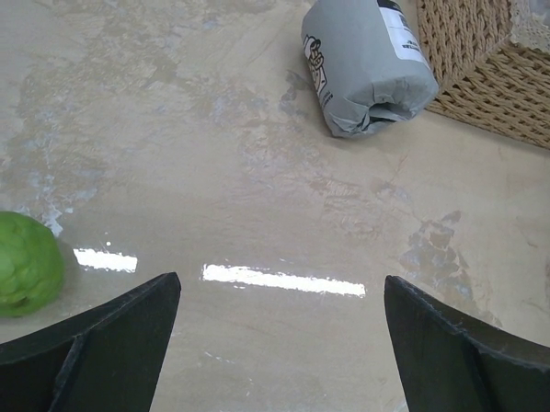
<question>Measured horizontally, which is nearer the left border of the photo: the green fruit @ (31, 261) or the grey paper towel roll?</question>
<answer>the green fruit</answer>
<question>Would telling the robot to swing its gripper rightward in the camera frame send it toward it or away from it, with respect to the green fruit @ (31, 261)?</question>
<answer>away from it</answer>
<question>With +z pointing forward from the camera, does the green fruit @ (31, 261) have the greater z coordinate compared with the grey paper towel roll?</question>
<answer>no</answer>
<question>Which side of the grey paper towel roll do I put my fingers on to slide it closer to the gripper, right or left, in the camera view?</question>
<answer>right</answer>
